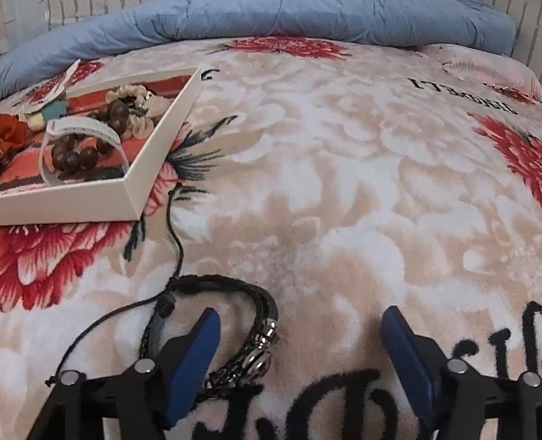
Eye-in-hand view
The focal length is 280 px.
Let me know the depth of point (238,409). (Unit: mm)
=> The camera is 97 millimetres from point (238,409).
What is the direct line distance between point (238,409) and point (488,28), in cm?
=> Straight line: 98.3 centimetres.
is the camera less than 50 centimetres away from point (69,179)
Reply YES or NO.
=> YES
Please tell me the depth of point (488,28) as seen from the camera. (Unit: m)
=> The camera is 0.484 metres from point (488,28).
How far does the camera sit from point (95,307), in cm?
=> 13.0 centimetres, roughly.
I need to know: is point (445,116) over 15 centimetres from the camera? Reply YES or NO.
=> YES
